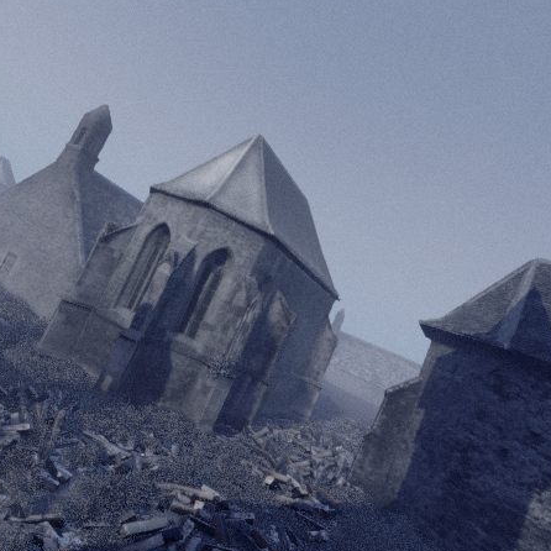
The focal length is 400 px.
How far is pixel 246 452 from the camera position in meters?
13.2

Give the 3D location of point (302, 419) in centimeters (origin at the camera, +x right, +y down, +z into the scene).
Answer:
(147, 820, 2291)

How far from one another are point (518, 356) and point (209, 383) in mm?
10542

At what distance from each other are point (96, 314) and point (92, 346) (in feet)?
3.85

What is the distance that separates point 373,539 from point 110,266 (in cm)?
1241

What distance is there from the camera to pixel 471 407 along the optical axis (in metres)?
14.1

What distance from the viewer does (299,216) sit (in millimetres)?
21085

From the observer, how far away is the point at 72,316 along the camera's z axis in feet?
47.4

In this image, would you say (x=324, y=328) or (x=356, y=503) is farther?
(x=324, y=328)

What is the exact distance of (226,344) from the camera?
14.2 meters

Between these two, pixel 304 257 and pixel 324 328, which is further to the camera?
pixel 324 328

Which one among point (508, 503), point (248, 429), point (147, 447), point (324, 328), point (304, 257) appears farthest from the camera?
point (324, 328)

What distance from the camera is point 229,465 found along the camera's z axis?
1179 centimetres

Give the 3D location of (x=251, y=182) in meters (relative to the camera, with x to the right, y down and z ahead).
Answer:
(-1.04, -3.90, 16.35)

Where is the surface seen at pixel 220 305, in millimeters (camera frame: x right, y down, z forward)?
(-2084, 1124, 14771)

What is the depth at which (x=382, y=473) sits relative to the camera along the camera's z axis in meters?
16.0

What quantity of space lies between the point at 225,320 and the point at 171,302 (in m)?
2.13

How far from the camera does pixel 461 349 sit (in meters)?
15.4

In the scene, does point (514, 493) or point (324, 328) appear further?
point (324, 328)

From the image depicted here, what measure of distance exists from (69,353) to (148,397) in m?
3.52

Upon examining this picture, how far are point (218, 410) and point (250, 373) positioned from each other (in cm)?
306

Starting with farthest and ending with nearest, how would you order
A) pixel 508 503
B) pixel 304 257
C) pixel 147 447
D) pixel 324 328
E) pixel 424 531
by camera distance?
pixel 324 328 > pixel 304 257 > pixel 424 531 > pixel 508 503 > pixel 147 447

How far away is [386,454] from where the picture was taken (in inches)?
633
